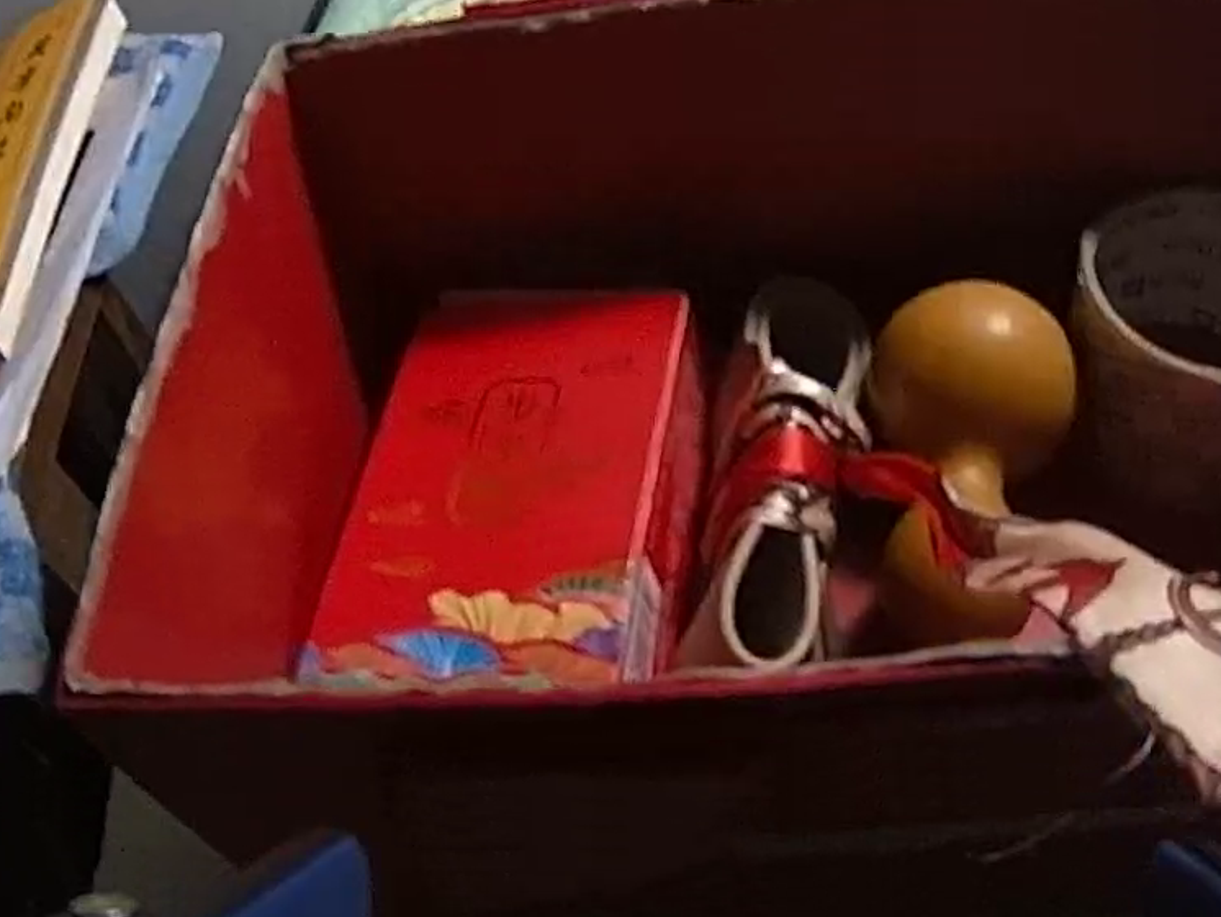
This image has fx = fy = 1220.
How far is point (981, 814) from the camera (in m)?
0.219
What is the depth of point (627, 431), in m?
0.299
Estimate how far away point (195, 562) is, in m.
0.226
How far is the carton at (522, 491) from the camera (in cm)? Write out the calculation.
Actual size ≈ 8.6 cm
Edges: (356, 488), (690, 495)
Size in pixels = √((690 − 356)² + (495 − 488)²) = 334 px
Distance = focal length × actual size / size in pixels = 1220 × 8.6 / 334 = 31.4 cm
